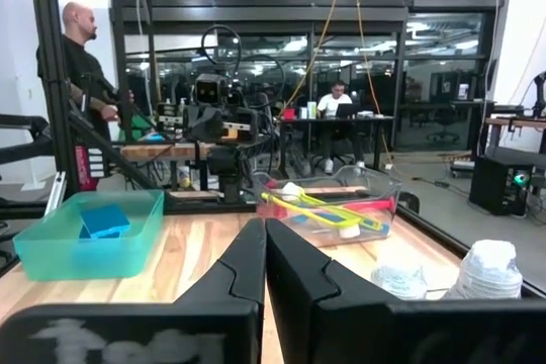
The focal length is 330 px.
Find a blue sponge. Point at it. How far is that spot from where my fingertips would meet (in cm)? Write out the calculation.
Where the fingertips would meet: at (270, 235), depth: about 10.9 cm
Blue sponge: at (104, 218), depth: about 56.0 cm
Forward = object depth - fingertip depth = 56.0 - 10.9 = 45.1 cm
Right of the fingertips: about -23.9 cm
Down from the fingertips: about 4.9 cm
Total distance = sqrt(forward^2 + right^2 + down^2) = sqrt(45.1^2 + (-23.9)^2 + 4.9^2) = 51.3 cm
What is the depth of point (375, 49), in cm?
446.7
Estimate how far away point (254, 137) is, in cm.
60.4
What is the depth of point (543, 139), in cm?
328.3
